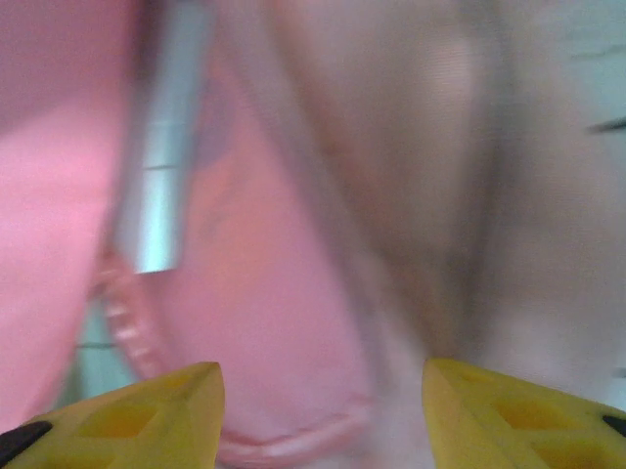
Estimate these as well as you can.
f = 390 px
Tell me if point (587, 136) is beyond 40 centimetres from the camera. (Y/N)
N.
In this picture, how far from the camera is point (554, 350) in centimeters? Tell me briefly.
Roughly 17.2 centimetres.
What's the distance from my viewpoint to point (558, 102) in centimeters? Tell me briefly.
That's 16.5 centimetres.
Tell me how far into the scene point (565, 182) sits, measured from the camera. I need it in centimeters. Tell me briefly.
Its depth is about 16.6 centimetres.
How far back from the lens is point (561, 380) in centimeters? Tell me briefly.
17.0 centimetres or so.
